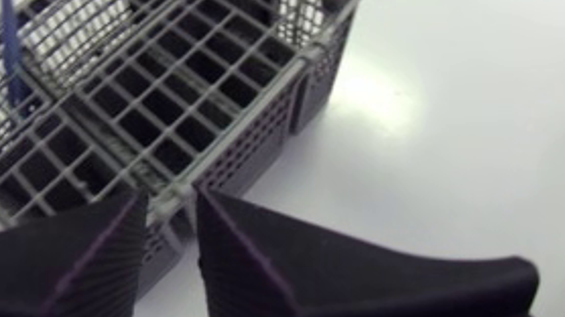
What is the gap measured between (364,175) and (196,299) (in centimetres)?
14.2

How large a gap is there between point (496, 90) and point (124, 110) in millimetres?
307

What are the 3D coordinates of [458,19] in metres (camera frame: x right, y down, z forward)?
(0.167, -0.118, 0.391)

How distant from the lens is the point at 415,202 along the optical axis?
12.74 inches

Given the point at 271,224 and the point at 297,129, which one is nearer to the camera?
the point at 271,224

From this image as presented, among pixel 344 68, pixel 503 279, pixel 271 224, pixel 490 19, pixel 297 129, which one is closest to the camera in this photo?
pixel 503 279

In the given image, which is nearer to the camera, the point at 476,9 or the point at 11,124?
the point at 11,124

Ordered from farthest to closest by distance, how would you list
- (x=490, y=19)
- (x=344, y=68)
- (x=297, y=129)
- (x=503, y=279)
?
(x=490, y=19) → (x=344, y=68) → (x=297, y=129) → (x=503, y=279)

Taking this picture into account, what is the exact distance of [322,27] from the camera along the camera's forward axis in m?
0.226

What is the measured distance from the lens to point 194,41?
0.219 meters

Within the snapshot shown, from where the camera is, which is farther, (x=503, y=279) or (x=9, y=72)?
(x=9, y=72)

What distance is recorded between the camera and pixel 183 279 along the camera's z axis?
0.290 m

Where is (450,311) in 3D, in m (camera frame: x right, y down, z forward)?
(0.019, 0.017, 0.046)

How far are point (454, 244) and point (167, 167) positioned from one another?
21.9 centimetres

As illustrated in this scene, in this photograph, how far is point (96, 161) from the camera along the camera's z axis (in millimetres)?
195

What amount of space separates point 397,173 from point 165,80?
0.191 metres

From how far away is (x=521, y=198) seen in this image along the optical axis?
1.084 ft

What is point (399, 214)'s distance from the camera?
319 millimetres

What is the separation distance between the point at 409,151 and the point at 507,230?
101 mm

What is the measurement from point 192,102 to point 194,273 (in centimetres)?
13.0

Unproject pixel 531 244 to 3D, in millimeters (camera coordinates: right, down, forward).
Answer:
(195, 73, 316)

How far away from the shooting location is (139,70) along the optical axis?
20.9 cm

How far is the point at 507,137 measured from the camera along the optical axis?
13.77 inches
